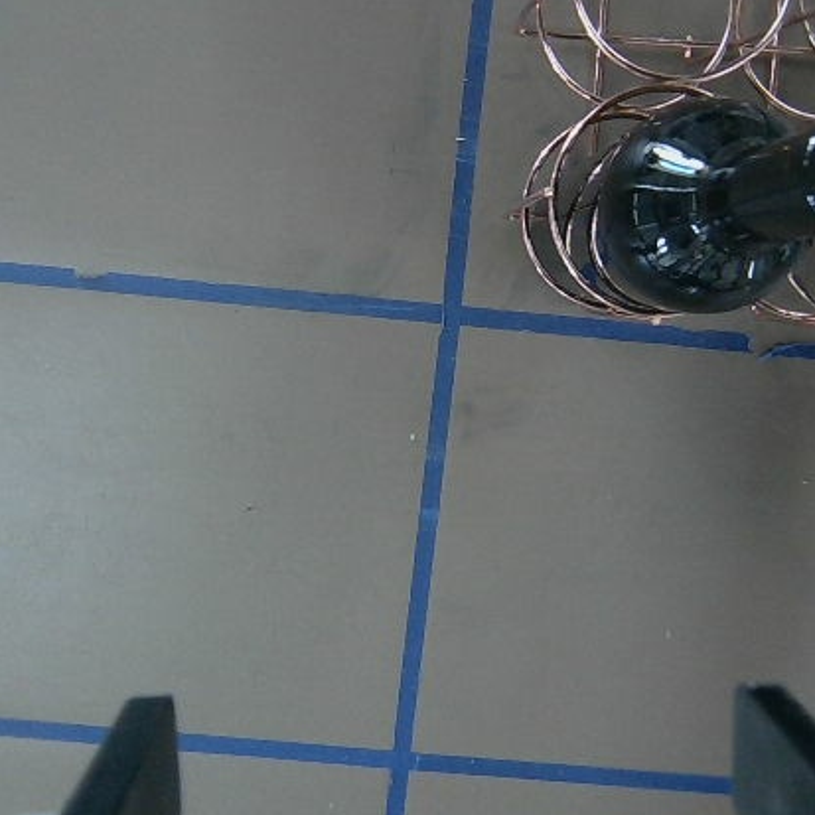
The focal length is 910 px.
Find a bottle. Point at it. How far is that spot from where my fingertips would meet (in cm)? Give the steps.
Where the fingertips would meet: at (450, 710), depth ~ 16.0 cm
Bottle: at (713, 200), depth ~ 27.2 cm
Ahead = object depth - fingertip depth = 27.2 - 16.0 = 11.2 cm
Right of the fingertips ~ 8.6 cm
Down from the fingertips ~ -11.0 cm
Total distance = sqrt(ahead**2 + right**2 + down**2) = sqrt(11.2**2 + 8.6**2 + (-11.0)**2) = 17.9 cm
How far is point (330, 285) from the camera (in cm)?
45.9
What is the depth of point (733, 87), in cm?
45.4
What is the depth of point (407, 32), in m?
0.447
